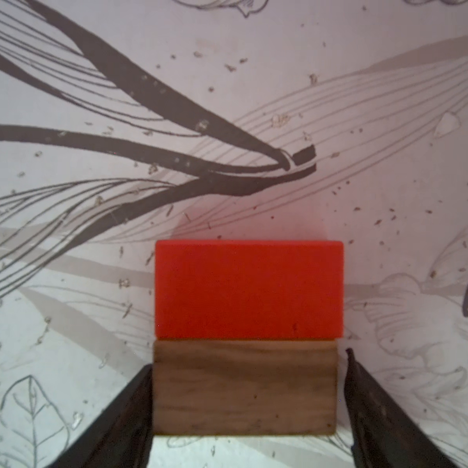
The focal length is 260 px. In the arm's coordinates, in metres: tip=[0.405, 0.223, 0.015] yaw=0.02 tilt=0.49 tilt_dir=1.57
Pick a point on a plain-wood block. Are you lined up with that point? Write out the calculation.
Plain-wood block: pixel (227, 387)
Going straight down, the gripper lands at: (252, 379)
Gap right in the image ≈ -0.008 m
Gap up in the image ≈ 0.003 m
Image right, in the arm's axes = (cos(yaw), sin(yaw)) = (cos(0.02), sin(0.02)) = (1.000, 0.020)
Image up, in the arm's axes = (-sin(yaw), cos(yaw)) = (-0.020, 1.000)
Move = gap right × image right + gap up × image up = -0.008 × (1.000, 0.020) + 0.003 × (-0.020, 1.000) = (-0.008, 0.003) m
New position = tip + move = (0.405, 0.223) + (-0.008, 0.003) = (0.397, 0.226) m
Distance to move = √((-0.008)² + 0.003²) = 0.009 m
Lined up (within 0.02 m)? 0.009 < 0.02, so yes
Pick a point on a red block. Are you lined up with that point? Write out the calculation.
Red block: pixel (235, 289)
Going straight down, the gripper lands at: (252, 379)
Gap right in the image ≈ -0.005 m
Gap up in the image ≈ 0.032 m
Image right, in the arm's axes = (cos(yaw), sin(yaw)) = (cos(0.02), sin(0.02)) = (1.000, 0.020)
Image up, in the arm's axes = (-sin(yaw), cos(yaw)) = (-0.020, 1.000)
Move = gap right × image right + gap up × image up = -0.005 × (1.000, 0.020) + 0.032 × (-0.020, 1.000) = (-0.006, 0.032) m
New position = tip + move = (0.405, 0.223) + (-0.006, 0.032) = (0.399, 0.255) m
Distance to move = √((-0.006)² + 0.032²) = 0.033 m
Lined up (within 0.02 m)? 0.033 ≥ 0.02, so no
